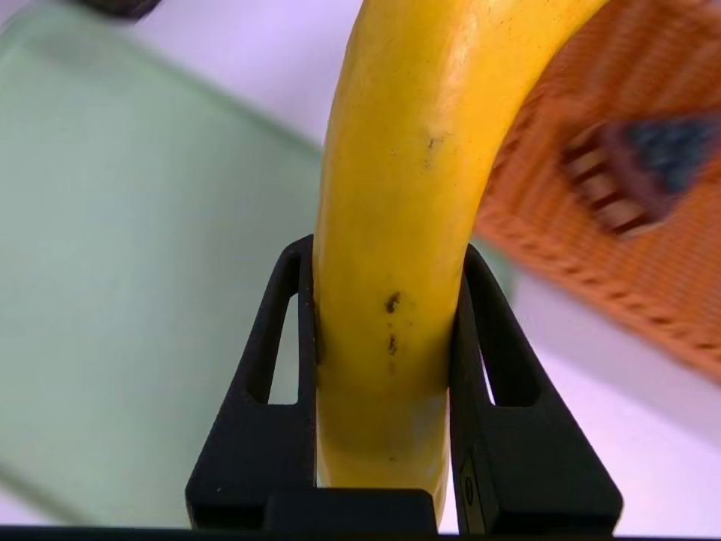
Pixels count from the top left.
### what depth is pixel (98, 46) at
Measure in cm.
33.1 cm.

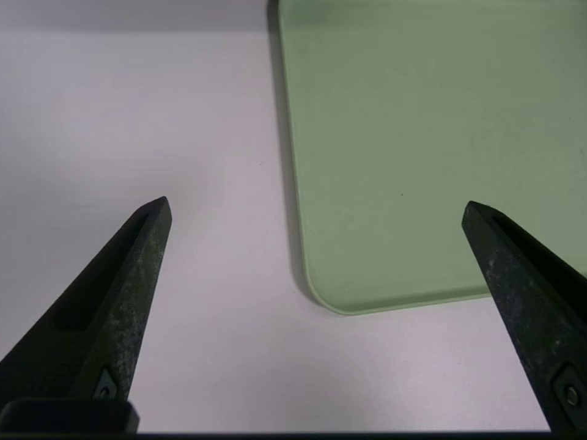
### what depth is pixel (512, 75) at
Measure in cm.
35.3 cm.

